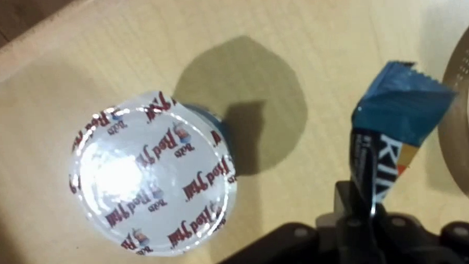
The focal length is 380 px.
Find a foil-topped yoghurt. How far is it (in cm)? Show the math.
Pixel: (155, 177)
Opposite edges: (123, 102), (183, 252)
Size in pixels = √((183 - 123)² + (252 - 102)²) = 162 px
Physical size ≈ 9.4 cm
Depth = focal length · physical size / size in pixels = 380 · 9.4 / 162 = 22.0 cm
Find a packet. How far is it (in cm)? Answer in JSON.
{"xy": [400, 107], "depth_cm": 14.0}
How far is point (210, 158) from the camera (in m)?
0.217
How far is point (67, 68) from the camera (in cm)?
28.4
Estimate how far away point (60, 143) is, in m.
0.302
